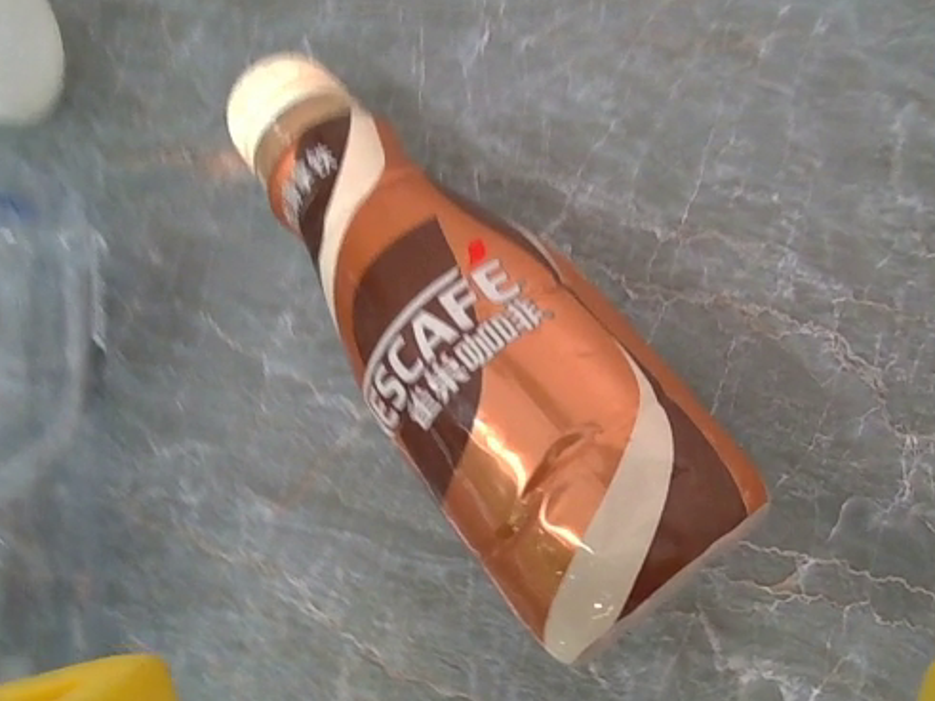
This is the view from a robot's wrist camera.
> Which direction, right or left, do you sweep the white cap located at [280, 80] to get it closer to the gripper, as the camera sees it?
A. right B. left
A
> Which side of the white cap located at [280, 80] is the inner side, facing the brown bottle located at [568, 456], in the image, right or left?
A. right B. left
A
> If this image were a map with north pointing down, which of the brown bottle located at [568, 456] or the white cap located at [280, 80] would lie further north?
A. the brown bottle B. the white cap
A
